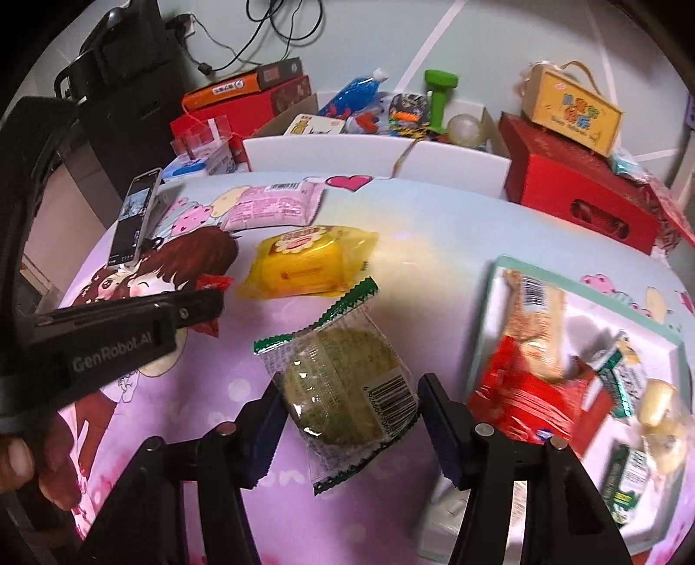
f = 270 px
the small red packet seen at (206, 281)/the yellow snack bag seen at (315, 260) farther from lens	yellow snack bag
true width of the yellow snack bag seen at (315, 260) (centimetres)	5.2
